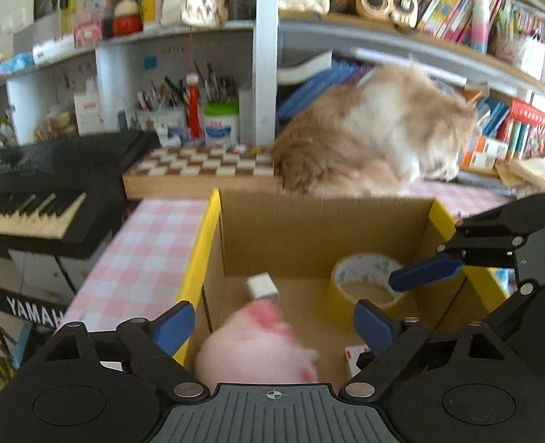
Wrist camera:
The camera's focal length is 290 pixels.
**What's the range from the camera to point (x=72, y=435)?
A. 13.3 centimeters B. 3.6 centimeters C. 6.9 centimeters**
B

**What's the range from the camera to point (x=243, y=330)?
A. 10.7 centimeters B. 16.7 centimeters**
B

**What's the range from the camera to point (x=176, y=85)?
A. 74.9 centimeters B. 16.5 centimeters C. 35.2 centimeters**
A

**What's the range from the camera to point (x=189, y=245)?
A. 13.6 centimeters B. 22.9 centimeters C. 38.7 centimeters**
C

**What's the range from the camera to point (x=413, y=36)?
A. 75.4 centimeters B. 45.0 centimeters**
B

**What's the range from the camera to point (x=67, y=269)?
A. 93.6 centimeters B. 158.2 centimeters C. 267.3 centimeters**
A

